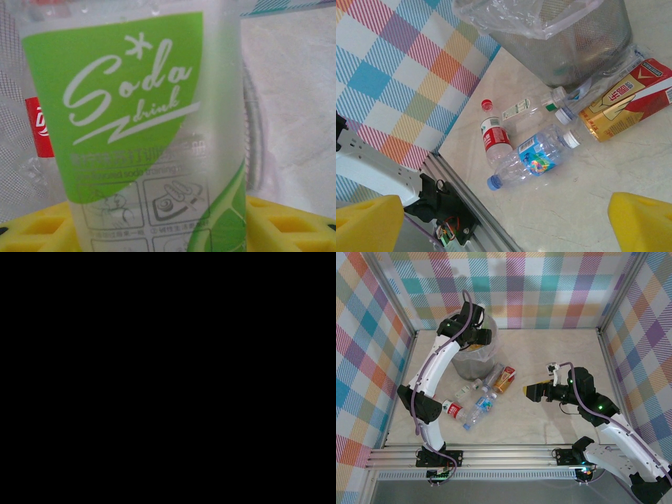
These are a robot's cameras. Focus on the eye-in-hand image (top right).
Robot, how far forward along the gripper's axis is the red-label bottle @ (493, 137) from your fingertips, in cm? 35.3 cm
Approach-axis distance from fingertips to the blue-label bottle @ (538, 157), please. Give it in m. 0.239 m
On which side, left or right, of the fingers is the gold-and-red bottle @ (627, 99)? right
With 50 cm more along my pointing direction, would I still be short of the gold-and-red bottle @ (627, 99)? no
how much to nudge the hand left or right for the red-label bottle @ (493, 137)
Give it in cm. 2.1 cm to the left
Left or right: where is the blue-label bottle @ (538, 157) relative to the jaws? right
